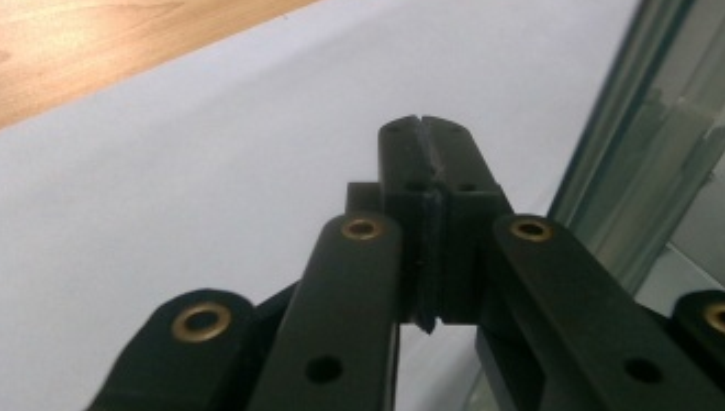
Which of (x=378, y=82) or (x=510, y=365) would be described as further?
(x=378, y=82)

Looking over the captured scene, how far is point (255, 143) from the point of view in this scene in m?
0.201

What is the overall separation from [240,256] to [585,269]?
0.131m

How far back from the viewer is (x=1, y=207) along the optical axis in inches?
6.62

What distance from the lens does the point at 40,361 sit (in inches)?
5.75

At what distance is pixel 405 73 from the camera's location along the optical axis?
0.240 metres

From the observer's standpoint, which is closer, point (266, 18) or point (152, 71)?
point (152, 71)

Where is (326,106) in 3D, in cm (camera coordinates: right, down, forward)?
(-1.6, -4.5, 21.9)

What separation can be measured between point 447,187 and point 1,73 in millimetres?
226

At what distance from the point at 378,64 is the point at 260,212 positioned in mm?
103

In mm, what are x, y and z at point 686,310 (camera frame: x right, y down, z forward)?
(44, 14, 63)

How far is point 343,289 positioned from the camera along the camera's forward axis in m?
0.067

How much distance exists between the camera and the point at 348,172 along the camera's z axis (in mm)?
202

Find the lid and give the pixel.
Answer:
[677,102]

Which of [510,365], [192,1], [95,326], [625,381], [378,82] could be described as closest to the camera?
[625,381]

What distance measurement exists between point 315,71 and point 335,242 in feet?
0.551

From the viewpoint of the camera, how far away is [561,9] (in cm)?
30.1

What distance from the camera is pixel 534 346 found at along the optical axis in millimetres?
64
